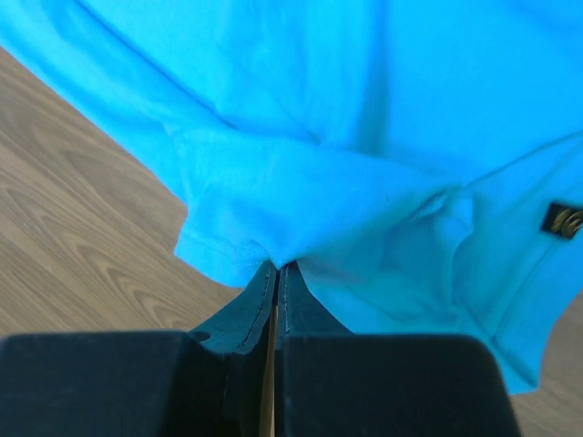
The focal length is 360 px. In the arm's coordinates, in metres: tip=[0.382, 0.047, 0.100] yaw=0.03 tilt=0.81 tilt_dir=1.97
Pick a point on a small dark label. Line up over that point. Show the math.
Small dark label: at (563, 220)
Spot straight below the gripper: (325, 239)
Error right in the image ≈ 0.115 m
Error up in the image ≈ 0.016 m
Image right, in the arm's axes = (cos(yaw), sin(yaw)) = (cos(0.03), sin(0.03)) = (1.000, 0.030)
Image up, in the arm's axes = (-sin(yaw), cos(yaw)) = (-0.030, 1.000)
Move = error right × image right + error up × image up = 0.115 × (1.000, 0.030) + 0.016 × (-0.030, 1.000) = (0.115, 0.019) m
New position = tip + move = (0.382, 0.047) + (0.115, 0.019) = (0.497, 0.066) m
Length of the move = √(0.115² + 0.019²) = 0.117 m
Lined up to begin with (within 0.02 m)? 0.117 ≥ 0.02, so no
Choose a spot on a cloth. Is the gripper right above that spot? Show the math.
Cloth: at (385, 145)
Spot straight below the gripper: (325, 239)
Error right in the image ≈ 0.035 m
Error up in the image ≈ 0.052 m
Image right, in the arm's axes = (cos(yaw), sin(yaw)) = (cos(0.03), sin(0.03)) = (1.000, 0.030)
Image up, in the arm's axes = (-sin(yaw), cos(yaw)) = (-0.030, 1.000)
Move = error right × image right + error up × image up = 0.035 × (1.000, 0.030) + 0.052 × (-0.030, 1.000) = (0.033, 0.053) m
New position = tip + move = (0.382, 0.047) + (0.033, 0.053) = (0.415, 0.100) m
Length of the move = √(0.033² + 0.053²) = 0.062 m
Lined up (within 0.02 m)? 0.062 ≥ 0.02, so no
